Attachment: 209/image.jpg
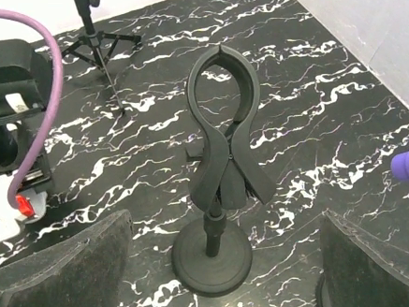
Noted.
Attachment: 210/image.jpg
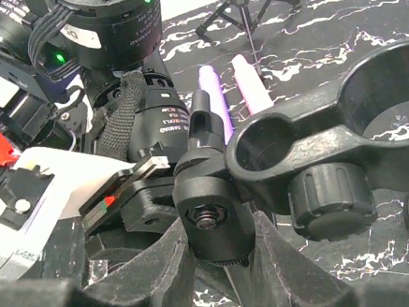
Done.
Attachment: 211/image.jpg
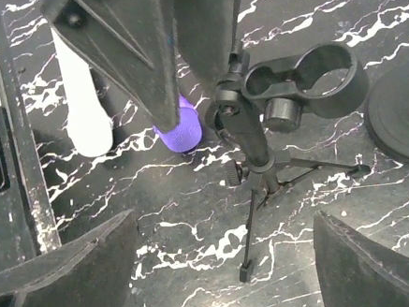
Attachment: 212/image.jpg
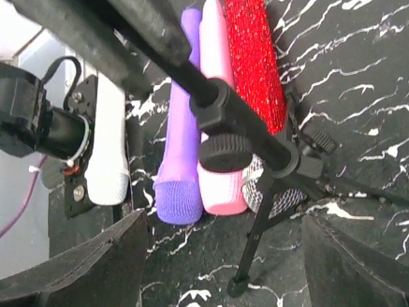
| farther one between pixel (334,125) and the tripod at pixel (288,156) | pixel (334,125) |
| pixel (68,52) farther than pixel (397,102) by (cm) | 35.5 |
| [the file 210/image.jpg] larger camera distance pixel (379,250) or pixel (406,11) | pixel (406,11) |
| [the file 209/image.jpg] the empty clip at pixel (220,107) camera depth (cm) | 64.2 |
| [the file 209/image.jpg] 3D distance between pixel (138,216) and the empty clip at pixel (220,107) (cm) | 23.7 |
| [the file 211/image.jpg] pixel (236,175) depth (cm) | 37.7 |
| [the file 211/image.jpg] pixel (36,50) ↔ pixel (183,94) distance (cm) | 24.7 |
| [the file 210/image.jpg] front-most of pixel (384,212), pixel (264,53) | pixel (384,212) |
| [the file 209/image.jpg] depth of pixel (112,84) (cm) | 62.0 |
